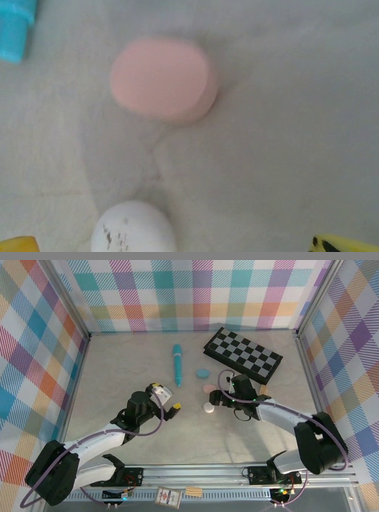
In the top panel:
**Check the wrist cam and decide if the hand goes up or down to aim at the teal pen near (x=14, y=9).**
Shift up.

**Please say if the teal pen near (x=14, y=9) is on the left or right of the tool.**
That's left.

**How far ahead, along the approach direction, is the teal pen near (x=14, y=9) from the gripper fingers?**
Around 17.0cm to go.

